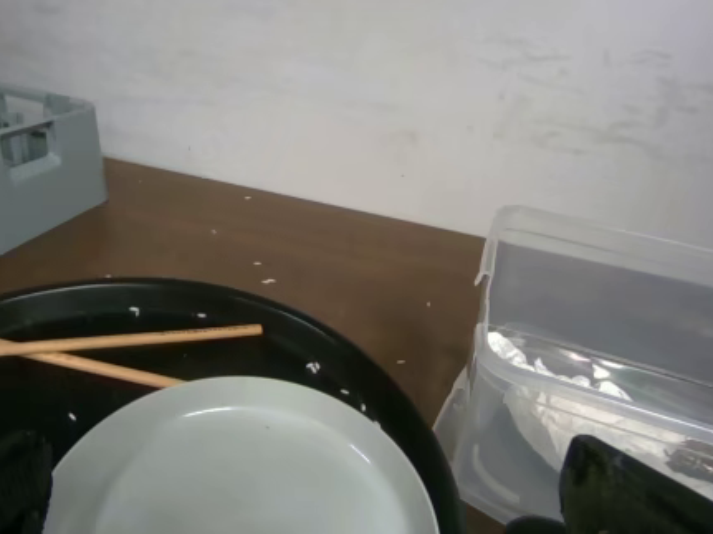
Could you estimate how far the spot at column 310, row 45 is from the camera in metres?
0.569 meters.
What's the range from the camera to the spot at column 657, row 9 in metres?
0.501 meters.
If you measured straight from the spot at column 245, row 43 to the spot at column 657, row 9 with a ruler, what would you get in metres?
0.397 meters.
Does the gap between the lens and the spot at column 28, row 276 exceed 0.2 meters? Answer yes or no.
Yes.
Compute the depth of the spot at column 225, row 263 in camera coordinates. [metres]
0.487 meters.
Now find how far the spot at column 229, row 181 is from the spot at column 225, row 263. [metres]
0.205 meters.
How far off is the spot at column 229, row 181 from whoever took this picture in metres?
0.660 meters.
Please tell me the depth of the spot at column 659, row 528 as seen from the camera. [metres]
0.074 meters.
